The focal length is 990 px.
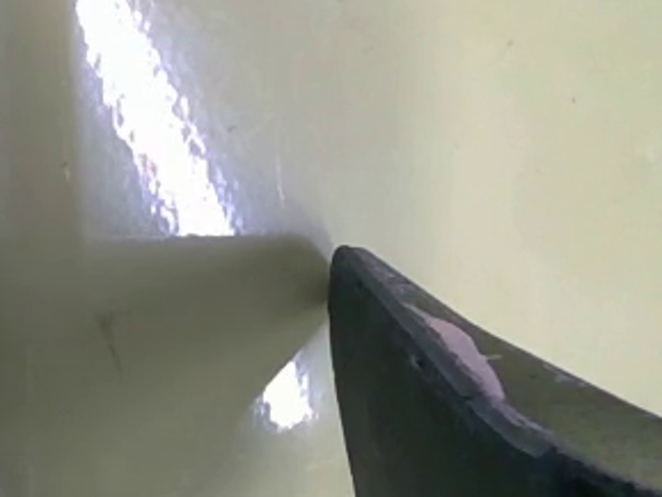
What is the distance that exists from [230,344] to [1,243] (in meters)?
0.037

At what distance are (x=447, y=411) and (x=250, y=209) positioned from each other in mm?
55

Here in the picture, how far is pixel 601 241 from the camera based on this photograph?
7.46 inches

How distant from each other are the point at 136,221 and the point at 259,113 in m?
0.025

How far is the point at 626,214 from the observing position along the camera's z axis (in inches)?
7.59

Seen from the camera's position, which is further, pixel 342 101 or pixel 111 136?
pixel 342 101

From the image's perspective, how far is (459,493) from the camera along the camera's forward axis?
0.098 meters

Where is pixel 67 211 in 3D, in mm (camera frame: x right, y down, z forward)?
(-36, -5, 130)

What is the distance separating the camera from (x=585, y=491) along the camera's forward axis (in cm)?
7.3

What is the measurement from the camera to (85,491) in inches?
5.40

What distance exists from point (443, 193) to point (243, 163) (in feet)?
0.124

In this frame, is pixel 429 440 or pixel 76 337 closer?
pixel 429 440

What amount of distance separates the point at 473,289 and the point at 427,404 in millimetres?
69

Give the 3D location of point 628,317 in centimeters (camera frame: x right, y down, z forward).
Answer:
(5.2, 1.2, 19.6)

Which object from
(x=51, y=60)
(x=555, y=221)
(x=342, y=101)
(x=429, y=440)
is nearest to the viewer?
(x=429, y=440)

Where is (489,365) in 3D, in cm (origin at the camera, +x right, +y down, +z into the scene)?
(1.5, 1.1, 10.4)

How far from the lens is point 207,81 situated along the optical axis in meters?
0.138

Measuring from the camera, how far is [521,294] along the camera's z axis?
7.04 inches

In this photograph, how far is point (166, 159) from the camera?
136 millimetres

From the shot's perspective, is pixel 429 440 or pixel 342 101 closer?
pixel 429 440

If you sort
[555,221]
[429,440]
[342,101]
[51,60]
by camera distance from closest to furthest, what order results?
[429,440] → [51,60] → [342,101] → [555,221]

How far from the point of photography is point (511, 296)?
0.582ft

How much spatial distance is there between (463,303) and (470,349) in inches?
2.55
